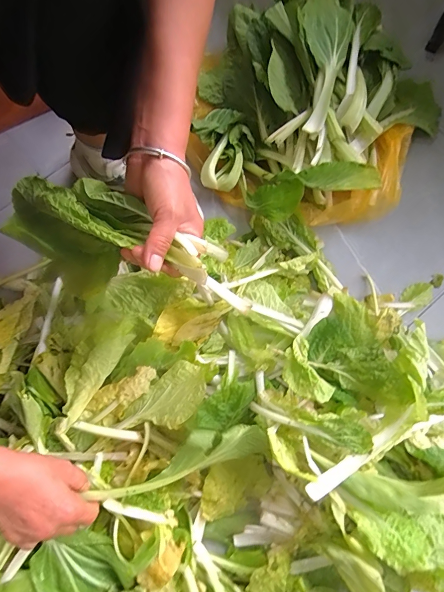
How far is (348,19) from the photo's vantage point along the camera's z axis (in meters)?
0.511

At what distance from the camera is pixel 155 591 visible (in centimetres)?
42.0

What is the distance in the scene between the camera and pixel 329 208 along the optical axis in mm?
577

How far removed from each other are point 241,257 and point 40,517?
40.9 centimetres

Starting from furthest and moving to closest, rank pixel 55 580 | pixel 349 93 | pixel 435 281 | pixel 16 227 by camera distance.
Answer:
pixel 435 281 → pixel 349 93 → pixel 55 580 → pixel 16 227

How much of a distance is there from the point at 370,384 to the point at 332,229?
27.3cm

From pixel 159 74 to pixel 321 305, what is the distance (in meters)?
0.352

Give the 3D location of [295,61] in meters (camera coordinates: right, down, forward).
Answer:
(0.110, -0.348, 0.520)

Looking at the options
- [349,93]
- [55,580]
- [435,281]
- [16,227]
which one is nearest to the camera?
[16,227]

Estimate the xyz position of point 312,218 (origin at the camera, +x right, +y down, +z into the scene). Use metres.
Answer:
(0.148, -0.127, 0.574)

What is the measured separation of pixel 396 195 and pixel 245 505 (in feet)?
1.670

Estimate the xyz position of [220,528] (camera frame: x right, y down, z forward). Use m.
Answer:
(-0.002, 0.324, 0.488)

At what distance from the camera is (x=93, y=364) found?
477 mm

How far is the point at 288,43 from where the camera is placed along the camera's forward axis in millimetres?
517

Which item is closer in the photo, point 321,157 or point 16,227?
point 16,227

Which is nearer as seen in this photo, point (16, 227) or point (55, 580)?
point (16, 227)

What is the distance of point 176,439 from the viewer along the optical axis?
49.0cm

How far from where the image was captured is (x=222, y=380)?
50.3cm

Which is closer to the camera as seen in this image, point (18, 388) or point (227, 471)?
point (18, 388)

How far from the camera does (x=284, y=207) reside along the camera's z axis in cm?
51.0

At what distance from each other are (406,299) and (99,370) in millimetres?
480

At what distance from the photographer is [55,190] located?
34.1 centimetres

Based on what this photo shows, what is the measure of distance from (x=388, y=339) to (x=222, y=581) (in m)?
0.390
